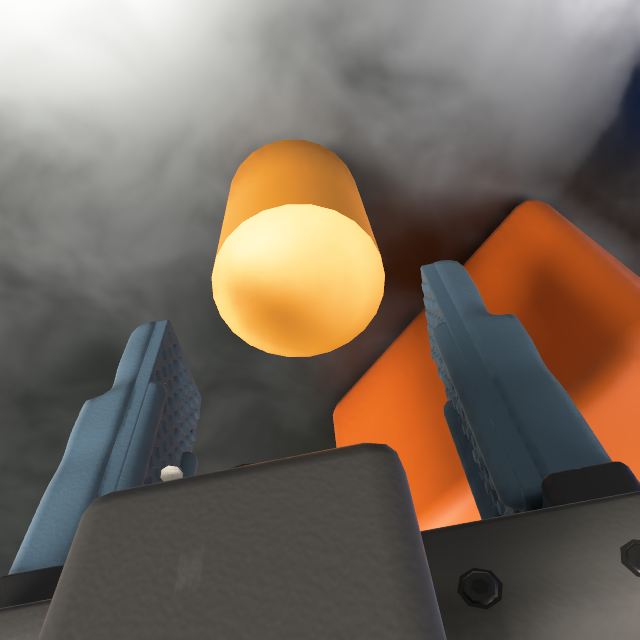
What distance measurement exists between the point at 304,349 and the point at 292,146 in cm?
9.1

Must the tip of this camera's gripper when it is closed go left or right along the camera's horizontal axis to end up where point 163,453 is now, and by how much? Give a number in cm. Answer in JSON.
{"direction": "left", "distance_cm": 3.0}

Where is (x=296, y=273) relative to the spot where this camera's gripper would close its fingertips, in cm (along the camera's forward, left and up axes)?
(3.6, 0.4, 2.0)

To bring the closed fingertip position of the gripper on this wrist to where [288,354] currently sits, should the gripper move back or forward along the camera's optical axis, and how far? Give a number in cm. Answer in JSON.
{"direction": "forward", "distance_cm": 5.8}

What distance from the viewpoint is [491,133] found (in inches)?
10.23

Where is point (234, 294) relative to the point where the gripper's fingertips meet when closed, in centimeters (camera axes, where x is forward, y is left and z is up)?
(3.9, 2.5, 1.3)

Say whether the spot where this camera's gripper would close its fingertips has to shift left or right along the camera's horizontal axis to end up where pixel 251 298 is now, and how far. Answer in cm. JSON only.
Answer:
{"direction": "left", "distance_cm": 1.9}

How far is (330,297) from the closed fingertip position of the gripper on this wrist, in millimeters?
44

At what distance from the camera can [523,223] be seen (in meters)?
0.259

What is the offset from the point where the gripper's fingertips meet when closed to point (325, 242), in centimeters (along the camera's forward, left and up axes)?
(3.1, -0.6, 2.9)

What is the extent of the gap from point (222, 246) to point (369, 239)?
49 millimetres

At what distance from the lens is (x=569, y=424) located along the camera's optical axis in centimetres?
9.3

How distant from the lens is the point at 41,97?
241 mm

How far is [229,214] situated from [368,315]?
6.3cm

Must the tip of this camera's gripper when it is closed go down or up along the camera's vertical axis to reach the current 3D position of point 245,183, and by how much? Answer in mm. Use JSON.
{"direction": "up", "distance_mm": 57}

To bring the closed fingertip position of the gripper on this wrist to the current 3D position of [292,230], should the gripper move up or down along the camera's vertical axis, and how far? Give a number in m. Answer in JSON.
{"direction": "up", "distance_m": 0.033}

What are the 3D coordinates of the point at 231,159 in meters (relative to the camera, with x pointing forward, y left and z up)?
(0.259, 0.039, 0.071)

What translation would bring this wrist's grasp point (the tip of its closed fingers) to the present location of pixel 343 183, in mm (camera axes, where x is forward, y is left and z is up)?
(67, -13, 56)

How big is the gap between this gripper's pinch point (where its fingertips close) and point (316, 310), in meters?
0.044

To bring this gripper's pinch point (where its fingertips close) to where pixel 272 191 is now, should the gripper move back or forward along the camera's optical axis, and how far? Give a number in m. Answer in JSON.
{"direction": "forward", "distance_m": 0.044}
